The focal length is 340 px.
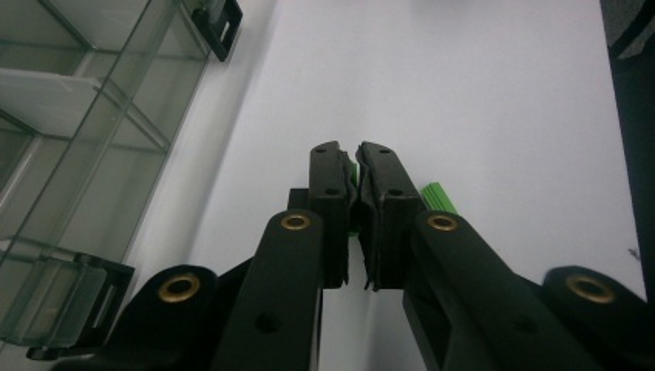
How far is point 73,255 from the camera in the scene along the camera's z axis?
9.4cm

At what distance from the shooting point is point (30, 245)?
0.266 ft

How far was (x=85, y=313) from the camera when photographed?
92mm

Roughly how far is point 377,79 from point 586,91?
8.1 cm

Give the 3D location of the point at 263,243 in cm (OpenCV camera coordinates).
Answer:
(-1.3, 1.2, 6.8)

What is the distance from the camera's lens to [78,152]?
0.091 metres

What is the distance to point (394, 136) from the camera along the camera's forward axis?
0.128 metres

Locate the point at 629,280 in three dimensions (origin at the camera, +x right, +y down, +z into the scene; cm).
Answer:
(9.3, 2.9, 10.2)

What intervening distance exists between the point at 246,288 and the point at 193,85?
0.114 meters

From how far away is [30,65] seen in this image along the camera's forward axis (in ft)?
0.447

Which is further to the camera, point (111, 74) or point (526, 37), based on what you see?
point (526, 37)

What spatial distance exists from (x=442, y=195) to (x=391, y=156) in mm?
28

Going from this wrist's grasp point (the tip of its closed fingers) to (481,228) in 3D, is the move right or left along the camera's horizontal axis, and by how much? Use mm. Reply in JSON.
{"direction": "right", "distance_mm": 41}

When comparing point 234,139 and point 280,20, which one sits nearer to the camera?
point 234,139

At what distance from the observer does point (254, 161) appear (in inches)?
5.11

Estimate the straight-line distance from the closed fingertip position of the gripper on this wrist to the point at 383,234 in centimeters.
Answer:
3.1

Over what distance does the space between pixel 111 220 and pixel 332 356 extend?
0.082 meters

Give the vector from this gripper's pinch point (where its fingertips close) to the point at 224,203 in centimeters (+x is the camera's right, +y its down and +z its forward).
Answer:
(-4.8, 0.0, 1.2)

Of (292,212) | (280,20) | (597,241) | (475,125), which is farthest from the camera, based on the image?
(280,20)

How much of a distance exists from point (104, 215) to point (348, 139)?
3.40 inches

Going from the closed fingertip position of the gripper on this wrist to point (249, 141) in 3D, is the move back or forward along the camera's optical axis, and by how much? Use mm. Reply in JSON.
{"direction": "forward", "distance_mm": 21}

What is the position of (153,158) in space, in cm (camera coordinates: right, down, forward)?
(-6.4, -1.0, 12.5)

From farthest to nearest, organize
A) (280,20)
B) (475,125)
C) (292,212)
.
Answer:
1. (280,20)
2. (475,125)
3. (292,212)

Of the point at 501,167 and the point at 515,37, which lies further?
the point at 515,37

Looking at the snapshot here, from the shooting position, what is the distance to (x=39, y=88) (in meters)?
0.107

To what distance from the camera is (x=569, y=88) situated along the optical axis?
130 mm

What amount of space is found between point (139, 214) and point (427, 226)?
10.3 centimetres
